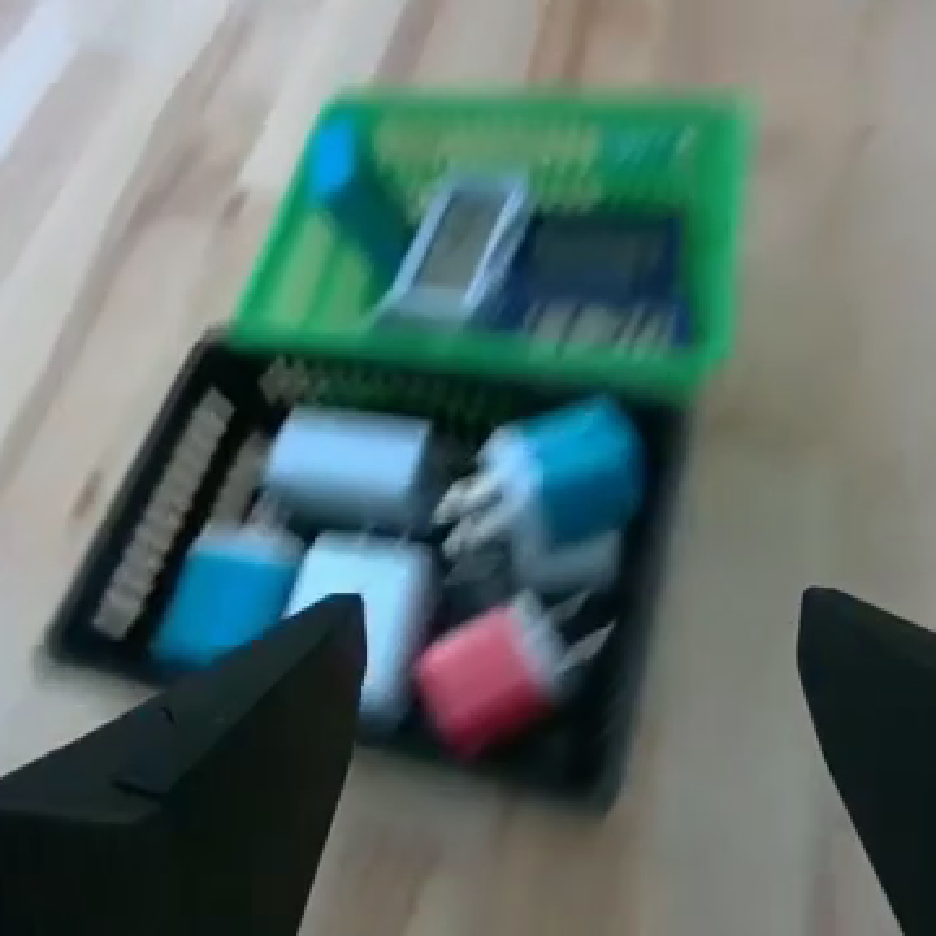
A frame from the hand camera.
To slide the black slotted plastic tray located at <237, 388> toward the centre of the photo, which side of it should I push, left or right?
left
If the black slotted plastic tray located at <237, 388> were pushed sideways toward the image's middle, would it go left or right?
right
